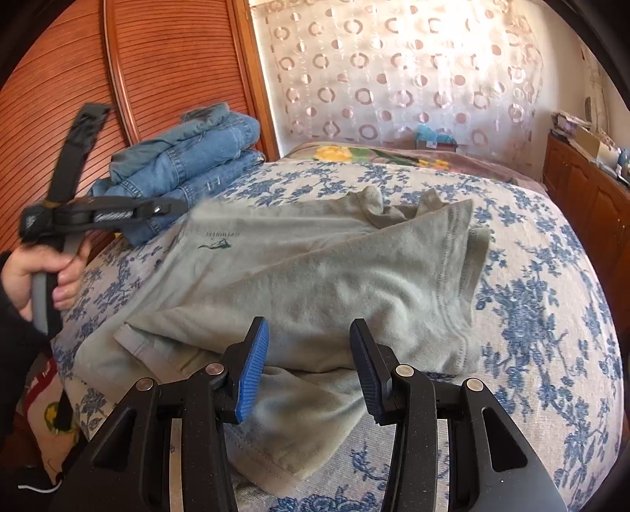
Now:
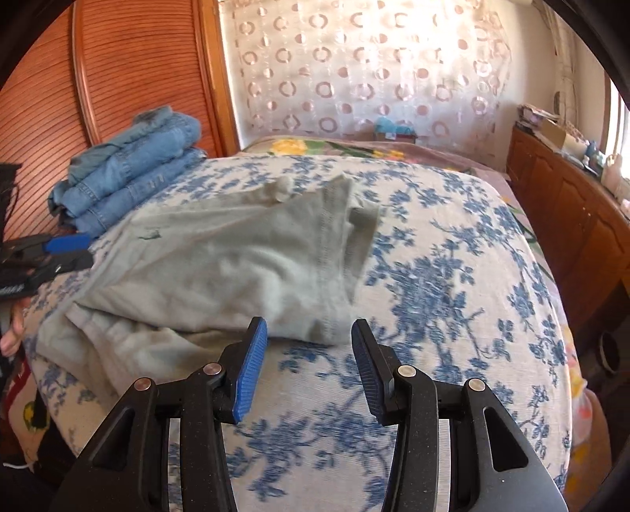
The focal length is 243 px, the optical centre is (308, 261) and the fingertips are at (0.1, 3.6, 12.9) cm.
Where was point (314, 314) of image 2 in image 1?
[449, 344]
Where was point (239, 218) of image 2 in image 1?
[336, 232]
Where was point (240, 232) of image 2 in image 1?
[359, 252]
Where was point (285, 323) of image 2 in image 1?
[422, 356]
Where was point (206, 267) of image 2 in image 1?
[316, 290]
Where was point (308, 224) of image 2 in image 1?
[433, 246]
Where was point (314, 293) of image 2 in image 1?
[438, 320]
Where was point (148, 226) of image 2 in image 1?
[210, 232]
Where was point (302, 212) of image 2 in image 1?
[428, 233]
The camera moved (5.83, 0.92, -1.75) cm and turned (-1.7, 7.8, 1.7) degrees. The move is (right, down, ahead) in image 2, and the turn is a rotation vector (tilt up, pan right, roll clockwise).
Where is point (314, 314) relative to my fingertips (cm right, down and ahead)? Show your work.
Same point in image 1: (449, 344)
Lens distortion: too large to triangulate
Estimated depth ≈ 14.1 cm
Right of the camera = (x − centre x) × depth / focal length = (314 − 308) × 14.1 / 243 = 0.3 cm
Down from the camera = (y − centre y) × depth / focal length = (314 − 261) × 14.1 / 243 = 3.1 cm
From the fingertips = (right, down, depth) − fingertips = (0.3, 3.1, 14.1) − (0.1, 3.6, 12.9) = (0.2, -0.5, 1.2) cm
If I closed now, would that point be between the fingertips? maybe
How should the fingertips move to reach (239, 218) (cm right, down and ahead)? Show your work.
Same point in image 1: (336, 232)
Lens distortion: small
Without the rotation = (336, 232) rotated by (1.7, -7.8, -1.7) degrees = (302, 225)
Shift in x = 302 − 239 = 63 px
Pixels from centre = 302 − 308 = -6 px
Depth = (focal length × move right − pixels from centre × move ahead) / shift = (243 × 5.83 − (-6) × (-1.75)) / 63 = (1416.69 − 10.5) / 63 = 1406.19 / 63 = 22.3 cm
Right of the camera ≈ -6.6 cm
Down from the camera ≈ -4.1 cm
From the fingertips = (right, down, depth) − fingertips = (-6.6, -4.1, 22.3) − (0.1, 3.6, 12.9) = (-6.7, -7.7, 9.4) cm
If I closed now, would that point be between the fingertips? no
